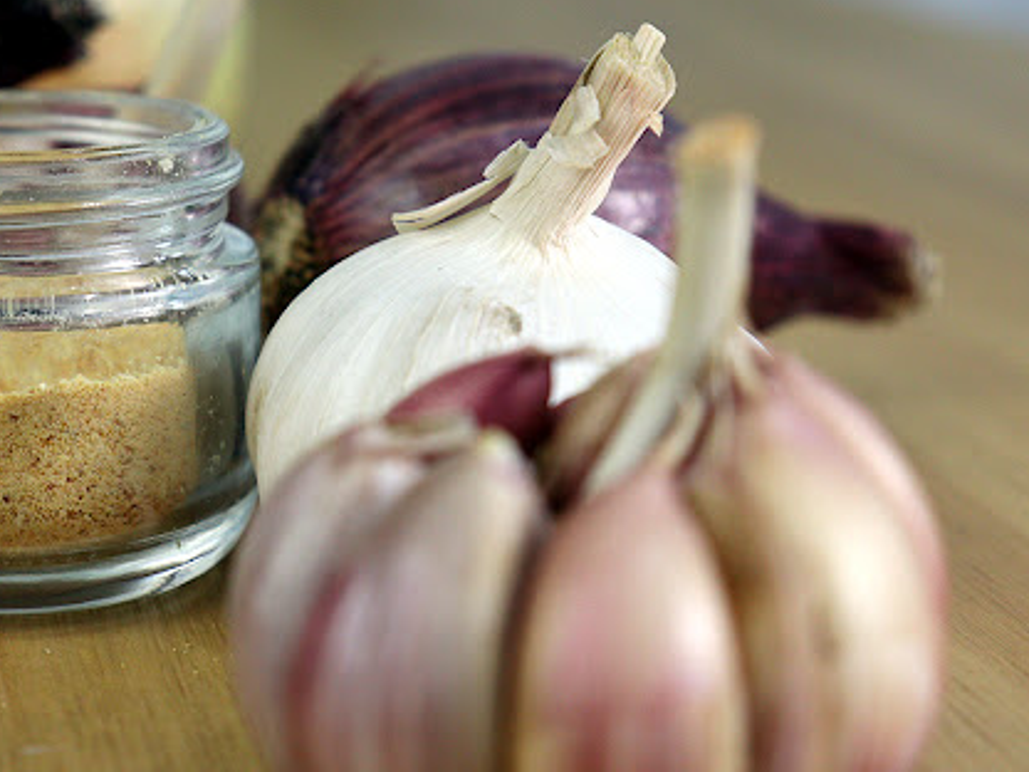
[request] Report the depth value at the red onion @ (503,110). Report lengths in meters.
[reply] Measured from the camera, the red onion @ (503,110) is 0.328 m away.
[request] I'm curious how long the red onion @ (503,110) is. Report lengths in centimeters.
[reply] From one end to the other, the red onion @ (503,110) is roughly 7.9 cm.
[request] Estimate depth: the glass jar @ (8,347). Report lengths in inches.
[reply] The camera sees the glass jar @ (8,347) at a depth of 11.0 in.
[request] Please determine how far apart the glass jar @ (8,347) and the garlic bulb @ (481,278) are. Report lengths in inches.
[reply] The 3D distance between the glass jar @ (8,347) and the garlic bulb @ (481,278) comes to 1.9 in.
